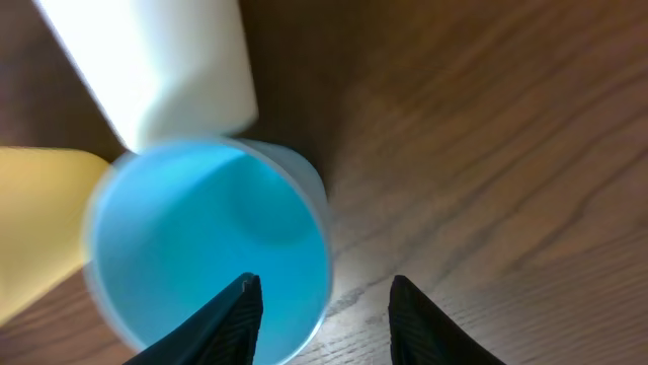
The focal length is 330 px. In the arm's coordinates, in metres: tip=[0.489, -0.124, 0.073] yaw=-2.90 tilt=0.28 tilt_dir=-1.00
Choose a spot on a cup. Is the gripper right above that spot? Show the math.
Cup: at (208, 212)
Spot straight below the gripper: (336, 222)
Offset right in the picture ≈ -0.059 m
Offset up in the picture ≈ 0.010 m
Picture right, in the arm's axes = (cos(yaw), sin(yaw)) = (cos(-2.90), sin(-2.90)) = (-0.971, -0.239)
Picture up, in the arm's axes = (-sin(yaw), cos(yaw)) = (0.239, -0.971)
Move = offset right × picture right + offset up × picture up = -0.059 × (-0.971, -0.239) + 0.010 × (0.239, -0.971) = (0.060, 0.004) m
New position = tip + move = (0.489, -0.124) + (0.060, 0.004) = (0.549, -0.120) m
Distance to move = √(0.060² + 0.004²) = 0.060 m
Lined up (within 0.02 m)? 0.060 ≥ 0.02, so no
